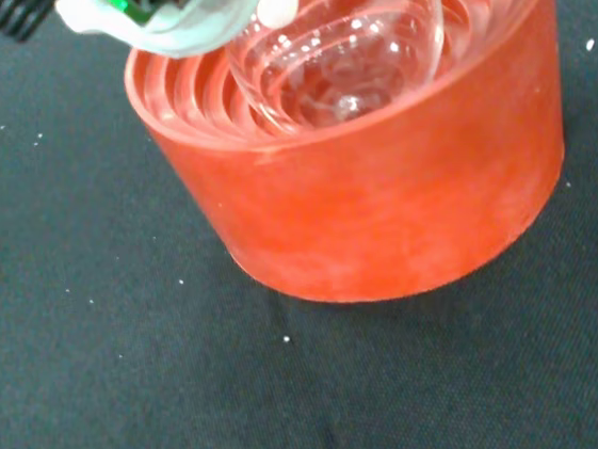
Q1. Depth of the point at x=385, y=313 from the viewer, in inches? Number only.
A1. 5.7

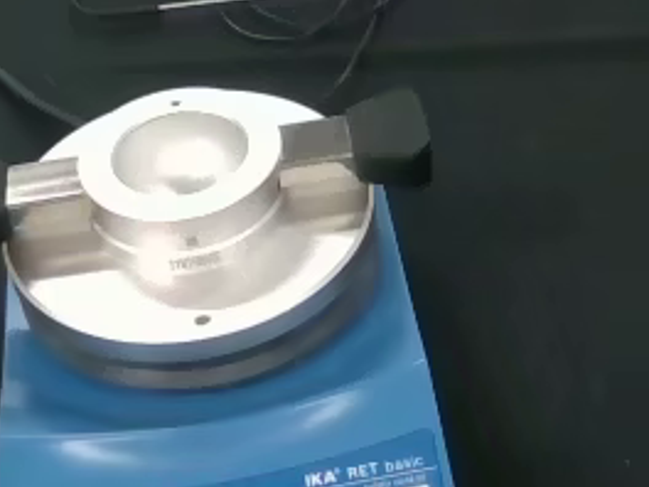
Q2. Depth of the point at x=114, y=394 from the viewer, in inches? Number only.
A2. 22.3

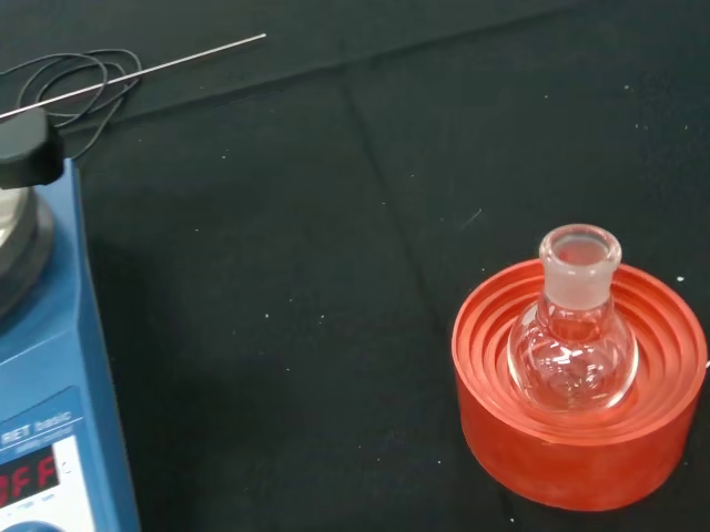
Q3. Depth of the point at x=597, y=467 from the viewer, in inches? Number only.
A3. 9.5

